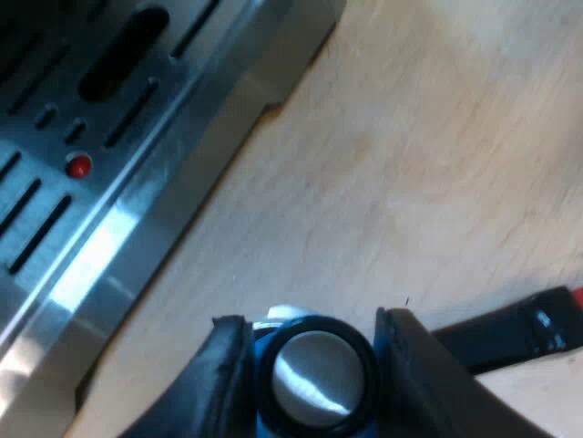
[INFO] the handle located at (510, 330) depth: 21.7 centimetres
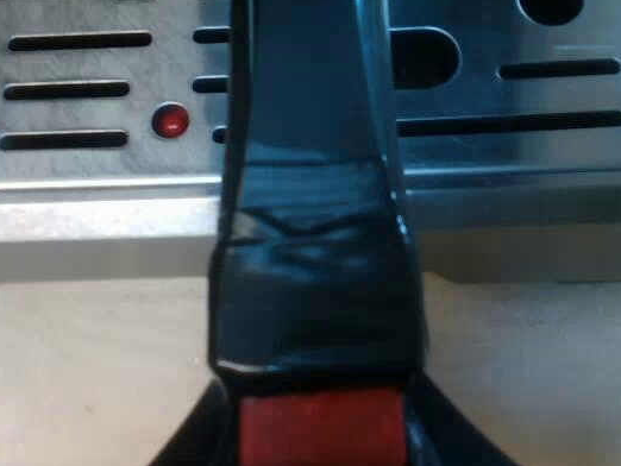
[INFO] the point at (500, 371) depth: 24.4 centimetres
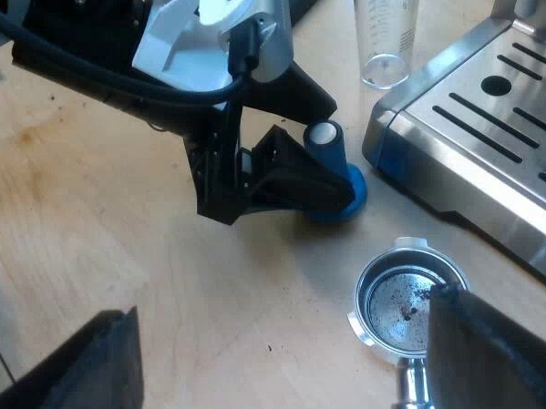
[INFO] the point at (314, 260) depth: 37.8 centimetres
